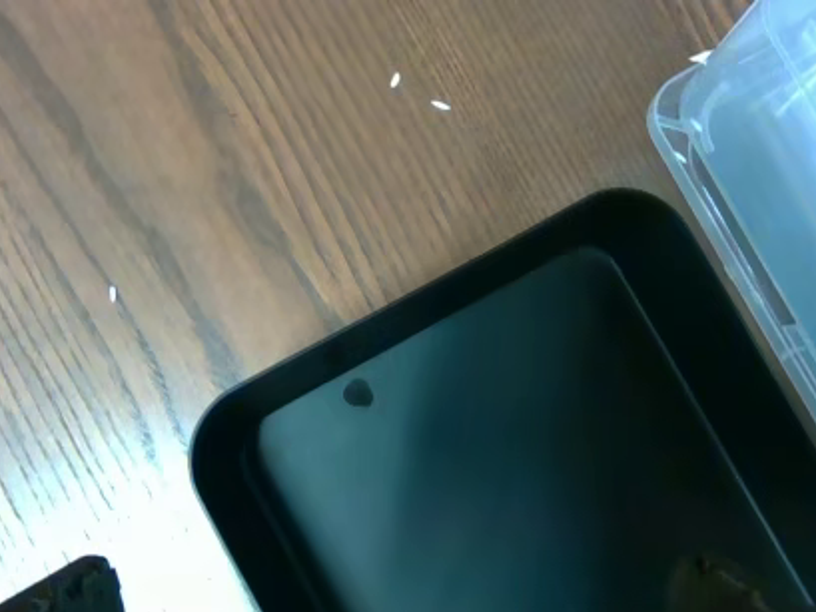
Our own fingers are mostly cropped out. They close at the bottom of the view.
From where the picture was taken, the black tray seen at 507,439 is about 10.0 in away.
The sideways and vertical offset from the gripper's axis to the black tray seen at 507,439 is 1.8 in right and 2.7 in down.
